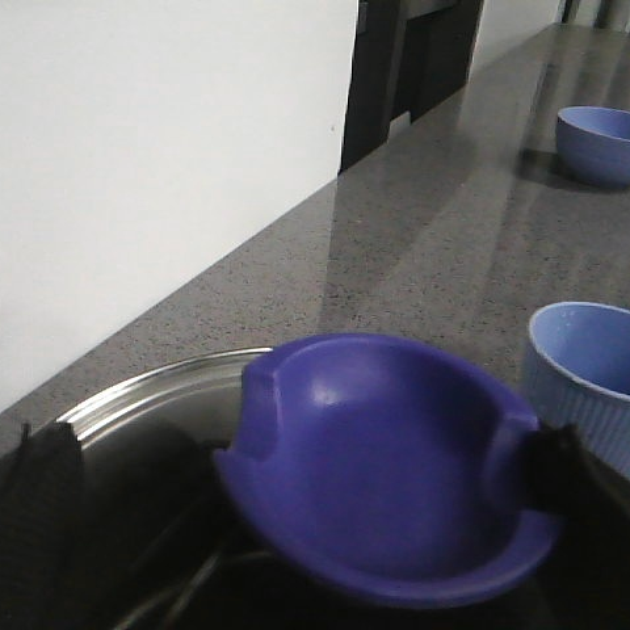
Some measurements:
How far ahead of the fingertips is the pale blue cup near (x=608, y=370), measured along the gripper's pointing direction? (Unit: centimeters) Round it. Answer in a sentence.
Along where the gripper points, the separation between its tips and the pale blue cup near (x=608, y=370) is 22cm.
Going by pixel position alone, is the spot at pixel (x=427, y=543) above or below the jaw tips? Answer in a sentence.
In the photo, the spot at pixel (x=427, y=543) is below the jaw tips.
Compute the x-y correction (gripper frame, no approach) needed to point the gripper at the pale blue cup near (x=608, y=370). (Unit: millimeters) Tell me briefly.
It's 169mm right and 95mm down in the gripper's frame.
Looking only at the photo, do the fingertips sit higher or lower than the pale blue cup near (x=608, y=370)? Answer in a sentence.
In the photo, the fingertips appear lower than the pale blue cup near (x=608, y=370).
